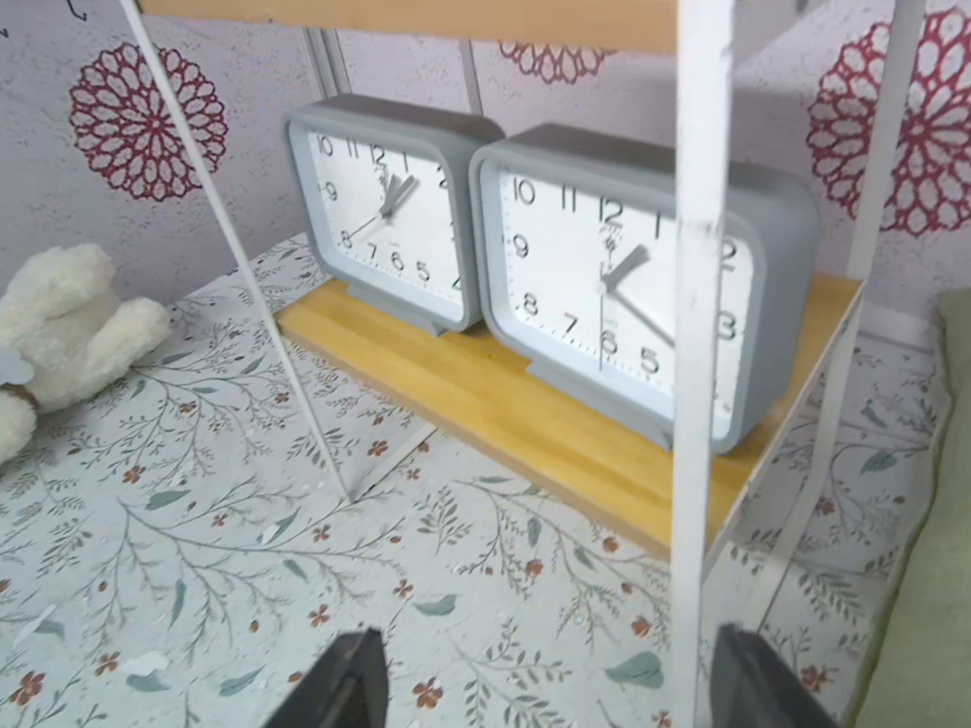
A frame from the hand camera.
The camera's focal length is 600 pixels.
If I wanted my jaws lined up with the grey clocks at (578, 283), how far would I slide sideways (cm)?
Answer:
Around 1.2 centimeters to the right.
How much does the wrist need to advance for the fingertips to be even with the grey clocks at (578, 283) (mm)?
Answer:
About 192 millimeters.
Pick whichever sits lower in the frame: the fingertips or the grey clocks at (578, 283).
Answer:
In the frame, the fingertips appear lower than the grey clocks at (578, 283).
